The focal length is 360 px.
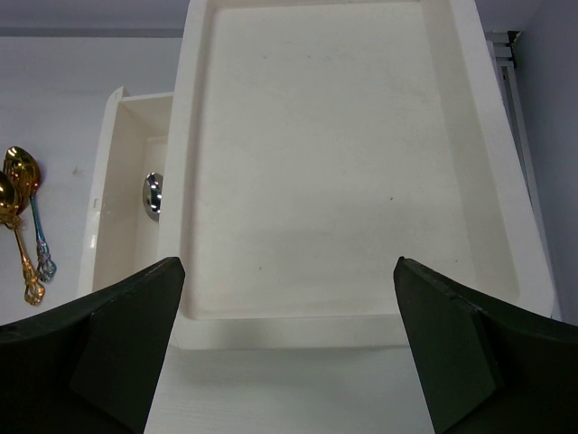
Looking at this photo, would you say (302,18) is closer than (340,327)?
No

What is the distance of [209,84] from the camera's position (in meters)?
0.247

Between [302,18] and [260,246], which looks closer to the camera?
[260,246]

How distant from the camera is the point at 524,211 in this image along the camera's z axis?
17.4 centimetres

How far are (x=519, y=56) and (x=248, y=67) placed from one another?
0.531m

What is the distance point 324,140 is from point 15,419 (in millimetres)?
200

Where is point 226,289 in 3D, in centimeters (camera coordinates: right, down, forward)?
(-3.3, 4.1, 20.0)

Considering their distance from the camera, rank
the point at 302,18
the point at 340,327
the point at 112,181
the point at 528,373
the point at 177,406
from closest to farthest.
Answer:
the point at 528,373 < the point at 340,327 < the point at 302,18 < the point at 112,181 < the point at 177,406

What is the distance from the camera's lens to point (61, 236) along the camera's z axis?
1.563 feet

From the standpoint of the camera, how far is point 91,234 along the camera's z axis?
0.315 metres

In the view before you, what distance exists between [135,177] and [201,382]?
0.795ft

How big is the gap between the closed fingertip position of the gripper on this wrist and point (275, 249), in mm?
58

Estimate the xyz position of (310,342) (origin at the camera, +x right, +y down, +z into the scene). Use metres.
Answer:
(0.012, 0.060, 0.170)

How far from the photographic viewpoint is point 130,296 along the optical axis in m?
0.104

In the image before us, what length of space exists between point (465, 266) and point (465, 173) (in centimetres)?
5.6

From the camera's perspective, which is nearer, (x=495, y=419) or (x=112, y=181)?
(x=495, y=419)

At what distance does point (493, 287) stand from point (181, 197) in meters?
0.177

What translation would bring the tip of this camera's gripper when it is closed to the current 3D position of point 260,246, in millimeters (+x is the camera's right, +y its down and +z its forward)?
(-15, -3, 58)

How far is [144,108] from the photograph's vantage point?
37.8 cm

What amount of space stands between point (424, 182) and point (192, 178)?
0.463 feet

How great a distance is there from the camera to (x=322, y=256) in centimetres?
20.4

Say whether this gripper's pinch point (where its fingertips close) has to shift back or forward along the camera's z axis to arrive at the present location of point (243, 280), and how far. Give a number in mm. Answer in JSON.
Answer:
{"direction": "forward", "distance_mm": 52}

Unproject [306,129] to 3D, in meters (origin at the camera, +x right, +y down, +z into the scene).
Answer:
(0.014, -0.056, 0.233)

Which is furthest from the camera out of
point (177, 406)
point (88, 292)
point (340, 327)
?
point (177, 406)

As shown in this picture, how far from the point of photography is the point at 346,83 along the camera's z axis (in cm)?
24.5

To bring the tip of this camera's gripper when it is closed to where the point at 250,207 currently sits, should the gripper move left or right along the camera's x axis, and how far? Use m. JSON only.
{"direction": "left", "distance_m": 0.021}

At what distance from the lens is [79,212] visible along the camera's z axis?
48.7 centimetres
